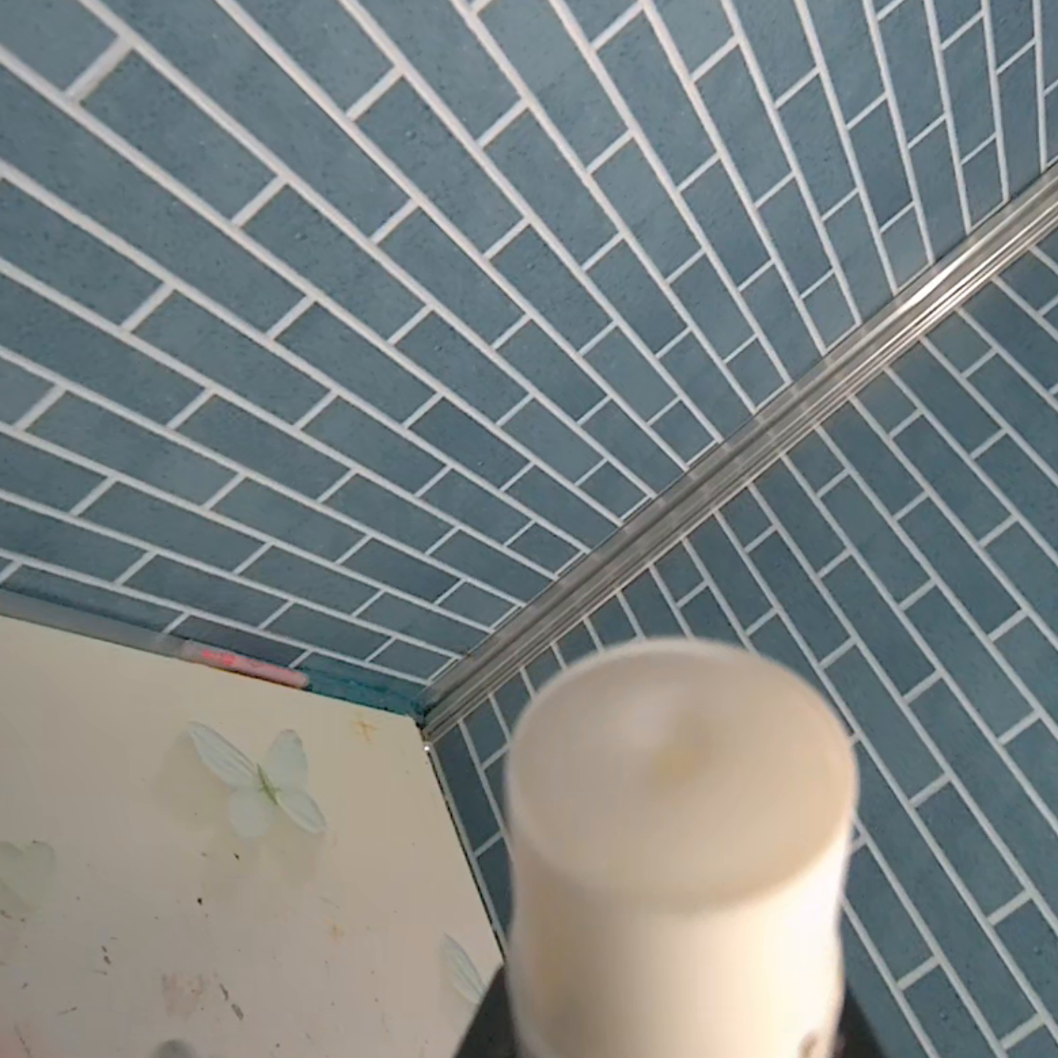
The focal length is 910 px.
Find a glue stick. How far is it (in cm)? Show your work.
Location: (682, 849)
Edge pixels: (509, 922), (840, 922)
Span in the image = 840 − 509 = 331 px
Real span ≈ 2.2 cm
Distance from the camera = focal length × real span ÷ span in the image = 910 × 2.2 ÷ 331 = 6.0 cm
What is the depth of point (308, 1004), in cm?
55.2
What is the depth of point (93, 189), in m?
0.438
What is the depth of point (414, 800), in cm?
77.7
